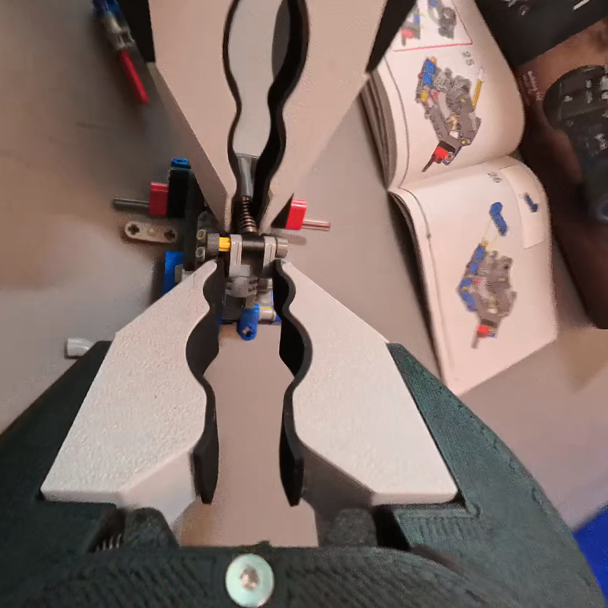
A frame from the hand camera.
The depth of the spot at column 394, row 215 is 0.248m.
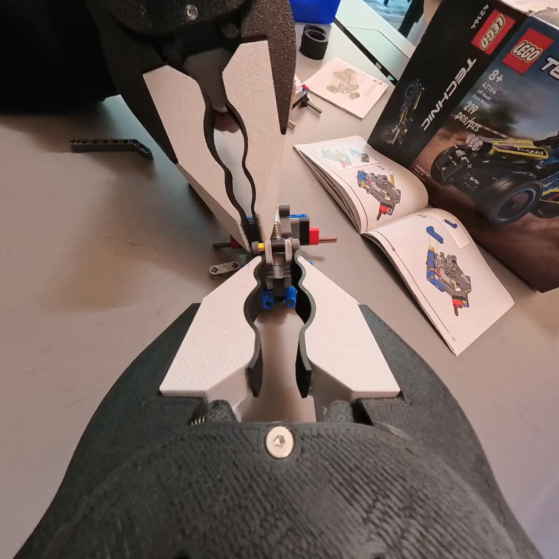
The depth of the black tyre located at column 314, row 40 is 0.370m.
